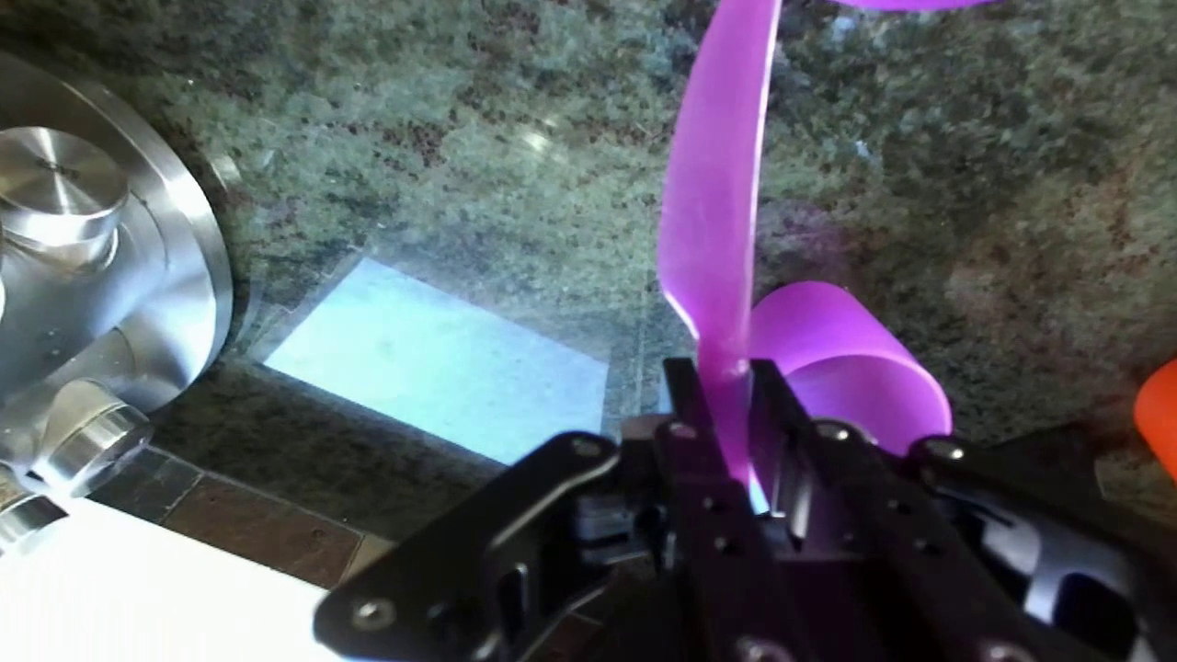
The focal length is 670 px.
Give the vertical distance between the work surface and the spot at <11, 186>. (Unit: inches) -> It's 3.3 in up.
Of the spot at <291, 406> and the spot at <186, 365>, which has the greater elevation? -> The spot at <186, 365> is higher.
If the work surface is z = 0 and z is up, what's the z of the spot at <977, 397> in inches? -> Its height is 0.0 in.
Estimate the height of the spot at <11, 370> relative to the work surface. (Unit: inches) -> It's 4.3 in up.
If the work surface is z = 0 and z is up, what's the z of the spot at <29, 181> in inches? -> It's 3.1 in up.
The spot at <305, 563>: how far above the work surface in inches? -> It's 1.4 in up.
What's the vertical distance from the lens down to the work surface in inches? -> The camera is at 11.5 in.
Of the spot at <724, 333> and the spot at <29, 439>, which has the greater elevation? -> It's the spot at <724, 333>.
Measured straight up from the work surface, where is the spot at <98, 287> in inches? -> It's 2.6 in up.
